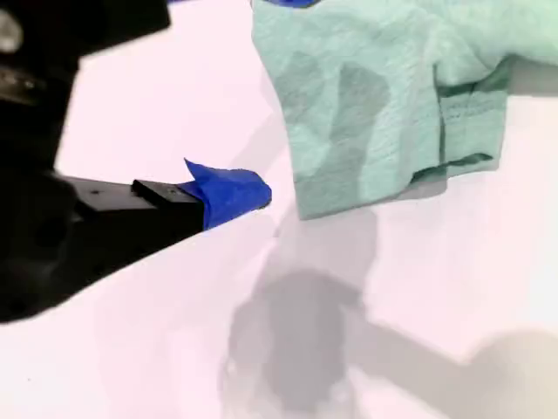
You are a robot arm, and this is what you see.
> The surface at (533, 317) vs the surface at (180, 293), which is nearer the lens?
The surface at (533, 317).
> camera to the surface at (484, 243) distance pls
~104 mm.
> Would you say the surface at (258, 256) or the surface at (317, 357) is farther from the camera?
The surface at (258, 256).
